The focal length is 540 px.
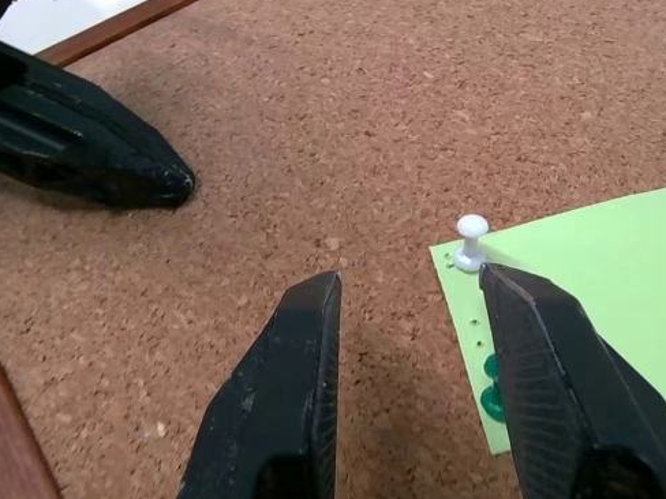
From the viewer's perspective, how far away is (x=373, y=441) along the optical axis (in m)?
0.106

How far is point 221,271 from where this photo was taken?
140 mm

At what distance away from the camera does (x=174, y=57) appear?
0.215 meters

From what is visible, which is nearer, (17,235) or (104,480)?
(104,480)

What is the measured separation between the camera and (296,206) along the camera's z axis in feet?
0.492

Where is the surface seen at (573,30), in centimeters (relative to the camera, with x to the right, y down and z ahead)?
(8.5, -7.7, 18.2)

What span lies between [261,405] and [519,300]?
4.3cm

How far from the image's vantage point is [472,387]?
0.108 metres

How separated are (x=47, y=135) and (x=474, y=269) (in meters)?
0.120

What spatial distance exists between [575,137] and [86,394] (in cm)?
14.2

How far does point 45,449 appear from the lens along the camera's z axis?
0.384 feet

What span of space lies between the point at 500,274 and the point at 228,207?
0.086m

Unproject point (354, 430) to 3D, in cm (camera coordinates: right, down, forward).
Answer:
(0.4, 3.6, 10.8)

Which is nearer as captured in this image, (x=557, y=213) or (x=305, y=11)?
(x=557, y=213)

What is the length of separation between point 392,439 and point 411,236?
0.052 m

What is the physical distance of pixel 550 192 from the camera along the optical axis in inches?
5.40

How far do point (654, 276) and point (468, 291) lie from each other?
1.63 inches

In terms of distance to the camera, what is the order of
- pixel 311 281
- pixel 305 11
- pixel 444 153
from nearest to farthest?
pixel 311 281
pixel 444 153
pixel 305 11

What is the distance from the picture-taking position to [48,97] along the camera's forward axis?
0.506 feet

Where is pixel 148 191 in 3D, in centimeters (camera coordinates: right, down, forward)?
(-5.2, -1.7, 15.5)

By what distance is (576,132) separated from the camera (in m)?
0.149

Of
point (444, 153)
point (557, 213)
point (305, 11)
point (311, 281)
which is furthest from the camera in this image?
point (305, 11)
